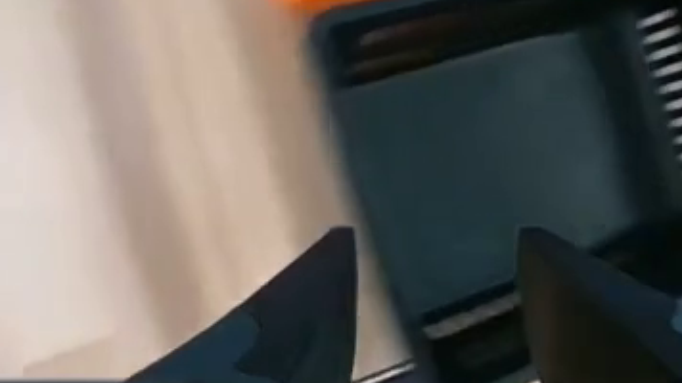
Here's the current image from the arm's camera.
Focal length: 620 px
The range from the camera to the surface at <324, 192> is 37.2 cm.
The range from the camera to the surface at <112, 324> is 34.9 cm.
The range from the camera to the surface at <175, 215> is 35.6 cm.
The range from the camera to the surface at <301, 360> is 6.5 cm.
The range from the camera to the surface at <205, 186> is 35.9 cm.
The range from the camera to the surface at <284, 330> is 7.0 cm.
